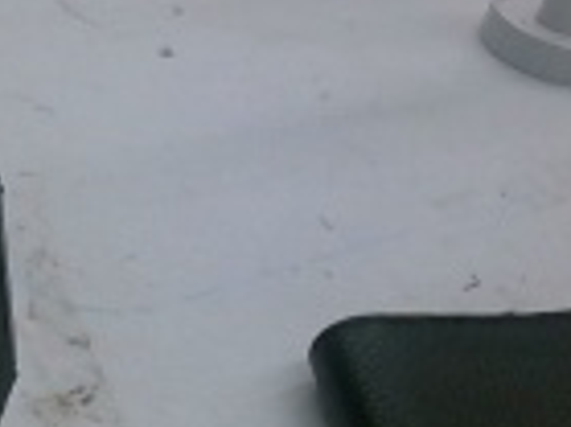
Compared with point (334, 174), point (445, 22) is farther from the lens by 10 cm.
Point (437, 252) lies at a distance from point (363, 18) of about 15 cm.
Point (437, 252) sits 26 cm from the camera.
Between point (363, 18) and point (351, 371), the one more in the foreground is point (351, 371).
